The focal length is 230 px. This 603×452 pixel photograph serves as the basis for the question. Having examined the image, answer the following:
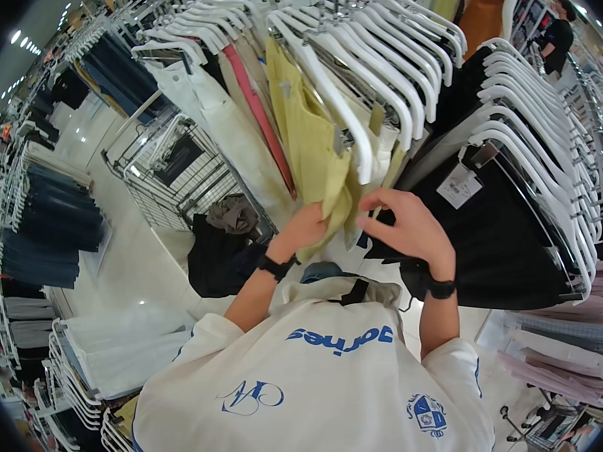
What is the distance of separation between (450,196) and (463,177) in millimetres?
60

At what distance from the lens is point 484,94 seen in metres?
0.230

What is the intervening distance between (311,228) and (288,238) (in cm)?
4.7

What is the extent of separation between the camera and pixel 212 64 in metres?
0.363

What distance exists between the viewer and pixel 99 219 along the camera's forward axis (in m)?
1.444

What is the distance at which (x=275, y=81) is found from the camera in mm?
425

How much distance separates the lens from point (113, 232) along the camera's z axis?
5.480 ft

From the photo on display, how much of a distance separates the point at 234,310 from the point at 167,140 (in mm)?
837

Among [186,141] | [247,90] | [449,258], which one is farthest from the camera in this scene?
[186,141]

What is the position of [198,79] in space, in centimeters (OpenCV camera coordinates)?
(-19.7, -27.5, 34.2)

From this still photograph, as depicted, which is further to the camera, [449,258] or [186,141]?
[186,141]

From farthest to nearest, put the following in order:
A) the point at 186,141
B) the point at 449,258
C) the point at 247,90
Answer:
the point at 186,141 > the point at 247,90 > the point at 449,258

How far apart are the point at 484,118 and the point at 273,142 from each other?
1.944 feet

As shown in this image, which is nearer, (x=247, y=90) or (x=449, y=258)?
(x=449, y=258)

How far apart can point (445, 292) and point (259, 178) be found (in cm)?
64.5

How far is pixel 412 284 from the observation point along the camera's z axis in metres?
0.328

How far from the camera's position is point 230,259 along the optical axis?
787mm

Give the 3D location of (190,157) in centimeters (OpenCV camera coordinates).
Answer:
(-54.4, -33.3, 100.4)

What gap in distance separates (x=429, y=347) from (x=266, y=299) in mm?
313

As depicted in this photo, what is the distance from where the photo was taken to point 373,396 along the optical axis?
186 millimetres

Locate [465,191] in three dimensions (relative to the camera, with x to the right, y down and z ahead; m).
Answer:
(0.279, -0.059, 0.322)

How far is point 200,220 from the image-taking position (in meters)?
1.062
